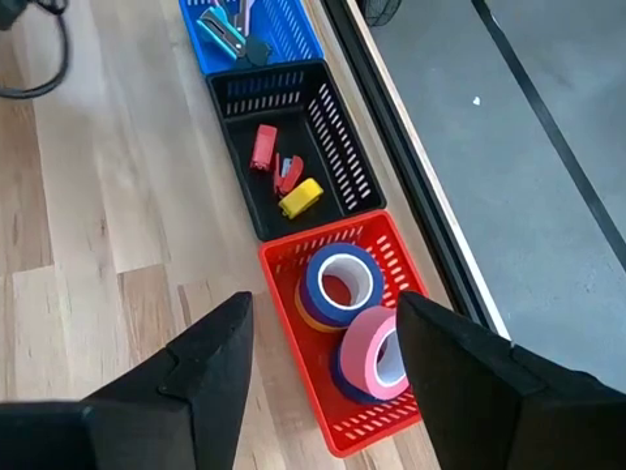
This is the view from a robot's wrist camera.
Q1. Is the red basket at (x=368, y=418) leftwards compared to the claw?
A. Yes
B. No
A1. B

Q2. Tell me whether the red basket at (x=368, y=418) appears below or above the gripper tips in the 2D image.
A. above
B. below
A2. B

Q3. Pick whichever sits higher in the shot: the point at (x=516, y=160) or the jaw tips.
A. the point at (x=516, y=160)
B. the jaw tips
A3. A

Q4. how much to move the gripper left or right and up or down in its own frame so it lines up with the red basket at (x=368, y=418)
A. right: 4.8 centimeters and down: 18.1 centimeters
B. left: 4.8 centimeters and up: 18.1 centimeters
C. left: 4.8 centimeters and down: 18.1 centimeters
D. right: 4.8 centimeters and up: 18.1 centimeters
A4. A

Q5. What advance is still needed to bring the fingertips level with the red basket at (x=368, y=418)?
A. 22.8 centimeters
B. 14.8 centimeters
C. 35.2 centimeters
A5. B

